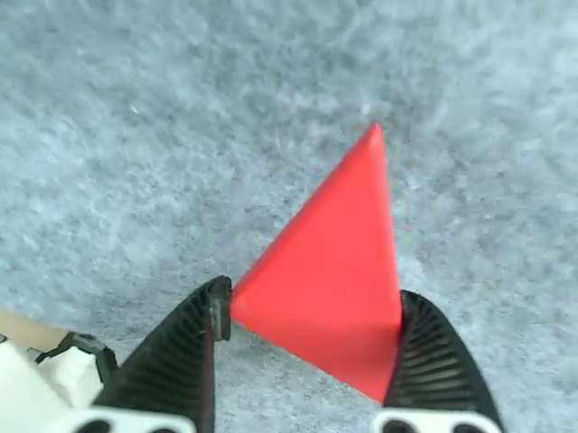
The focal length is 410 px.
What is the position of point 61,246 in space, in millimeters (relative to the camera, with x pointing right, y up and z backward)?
(-86, -11, -148)

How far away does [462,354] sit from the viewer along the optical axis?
9.2 centimetres

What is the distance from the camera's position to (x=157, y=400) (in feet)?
0.26

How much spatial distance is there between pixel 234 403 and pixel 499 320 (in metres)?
0.11

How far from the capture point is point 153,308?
158 millimetres

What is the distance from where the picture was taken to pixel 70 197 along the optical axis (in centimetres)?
14.0

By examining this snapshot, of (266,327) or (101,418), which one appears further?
(266,327)

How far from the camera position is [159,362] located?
0.09 m

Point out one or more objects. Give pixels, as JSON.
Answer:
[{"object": "red triangle", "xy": [339, 262]}]

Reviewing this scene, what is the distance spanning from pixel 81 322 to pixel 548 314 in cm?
17.8

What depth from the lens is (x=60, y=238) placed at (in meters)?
0.15

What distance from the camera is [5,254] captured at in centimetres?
15.0

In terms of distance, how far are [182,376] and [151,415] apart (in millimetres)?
11

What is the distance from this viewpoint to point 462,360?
0.296 ft

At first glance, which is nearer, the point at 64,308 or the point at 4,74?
the point at 4,74

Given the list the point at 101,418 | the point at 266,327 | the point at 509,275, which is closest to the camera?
the point at 101,418

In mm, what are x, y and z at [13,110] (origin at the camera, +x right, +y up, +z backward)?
(-90, 34, -129)
